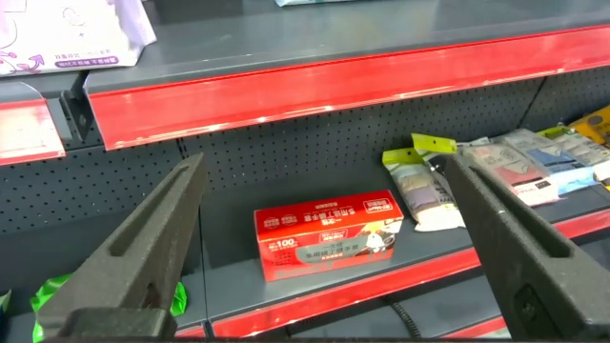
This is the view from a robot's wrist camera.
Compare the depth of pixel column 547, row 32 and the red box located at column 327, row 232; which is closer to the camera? Pixel column 547, row 32.
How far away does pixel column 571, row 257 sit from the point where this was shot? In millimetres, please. 79 mm.
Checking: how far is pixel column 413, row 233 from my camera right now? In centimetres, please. 61.8 cm.
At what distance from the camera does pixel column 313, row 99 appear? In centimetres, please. 25.4 cm.
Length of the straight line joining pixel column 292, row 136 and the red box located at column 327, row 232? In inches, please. 11.0 in.
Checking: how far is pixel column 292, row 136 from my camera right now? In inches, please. 27.5 in.
